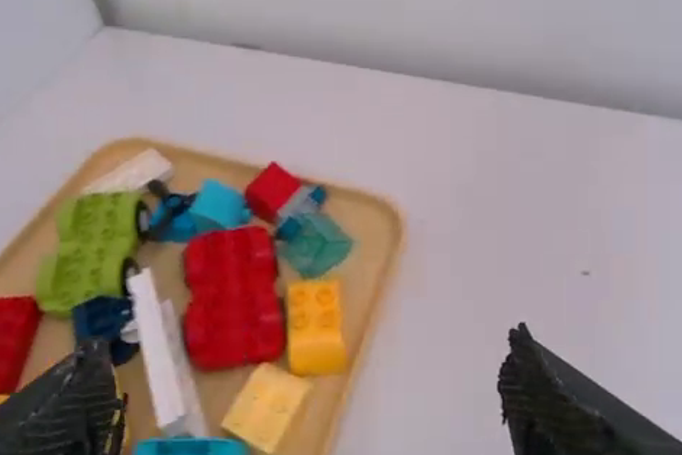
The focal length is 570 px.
In the actual world, the large red block located at (230, 313) is how far from the orange-yellow block located at (317, 323)?
(a) 0.197 m (b) 0.102 m (c) 0.053 m (d) 0.027 m
Answer: (c)
In the actual world, the large green block located at (94, 249) is how far from the dark blue block located at (100, 323)?
(a) 0.066 m (b) 0.138 m (c) 0.032 m (d) 0.015 m
Answer: (a)
How broad is the orange-yellow block located at (317, 323)?
(a) 0.034 m (b) 0.073 m
Answer: (a)
how long is the orange-yellow block located at (317, 323) actually, not in the image
(a) 0.058 m (b) 0.030 m
Answer: (a)
Check which of the pale yellow block located at (268, 407) and the large green block located at (94, 249) is farther from the camera.
(a) the pale yellow block (b) the large green block
Answer: (b)
distance from camera to the dark blue block located at (100, 323)?
(a) 0.644 m (b) 0.334 m (c) 0.173 m (d) 1.242 m
Answer: (b)
